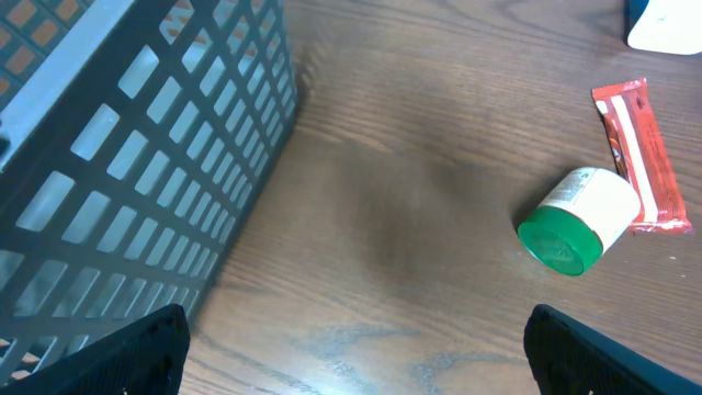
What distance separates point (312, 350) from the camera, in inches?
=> 13.4 in.
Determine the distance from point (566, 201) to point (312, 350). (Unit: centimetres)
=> 26.9 cm.
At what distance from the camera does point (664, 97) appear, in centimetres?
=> 40.5 cm.
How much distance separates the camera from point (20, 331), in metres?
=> 0.159 m.
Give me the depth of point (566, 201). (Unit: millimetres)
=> 309 mm.
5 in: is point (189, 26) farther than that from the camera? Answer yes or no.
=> Yes.
